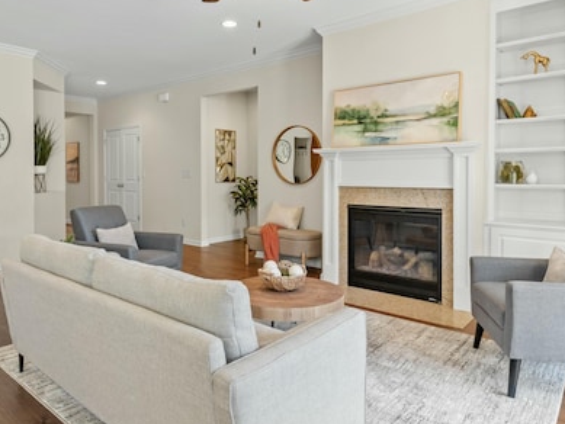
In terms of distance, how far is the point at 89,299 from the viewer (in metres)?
1.74

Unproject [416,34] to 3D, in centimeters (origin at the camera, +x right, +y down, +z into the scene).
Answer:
(119, -161, 388)

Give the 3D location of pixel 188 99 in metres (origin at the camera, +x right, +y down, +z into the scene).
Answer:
(-1.53, -1.82, 6.70)

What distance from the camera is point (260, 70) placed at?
5.81m

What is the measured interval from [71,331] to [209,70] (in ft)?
16.4

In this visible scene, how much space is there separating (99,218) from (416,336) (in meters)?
2.92

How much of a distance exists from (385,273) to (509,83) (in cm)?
201

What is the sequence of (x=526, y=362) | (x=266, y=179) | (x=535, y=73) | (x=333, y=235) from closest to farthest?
1. (x=526, y=362)
2. (x=535, y=73)
3. (x=333, y=235)
4. (x=266, y=179)

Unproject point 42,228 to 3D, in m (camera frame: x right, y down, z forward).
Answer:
(-3.47, 0.24, 5.97)

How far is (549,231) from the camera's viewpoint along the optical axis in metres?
3.42

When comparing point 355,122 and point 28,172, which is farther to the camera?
point 28,172

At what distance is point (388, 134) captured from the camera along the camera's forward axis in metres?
4.07

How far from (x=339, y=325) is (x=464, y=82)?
2.91m

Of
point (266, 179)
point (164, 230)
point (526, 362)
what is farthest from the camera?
point (164, 230)

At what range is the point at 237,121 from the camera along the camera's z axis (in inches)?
284

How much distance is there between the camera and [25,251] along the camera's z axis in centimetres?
232

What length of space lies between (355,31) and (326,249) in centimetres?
222

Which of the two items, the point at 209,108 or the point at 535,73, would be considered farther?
the point at 209,108

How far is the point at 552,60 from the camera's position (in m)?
3.65

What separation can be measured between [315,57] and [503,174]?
2621mm

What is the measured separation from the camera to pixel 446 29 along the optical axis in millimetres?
3737

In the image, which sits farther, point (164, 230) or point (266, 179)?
point (164, 230)

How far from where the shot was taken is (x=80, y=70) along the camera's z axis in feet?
19.3
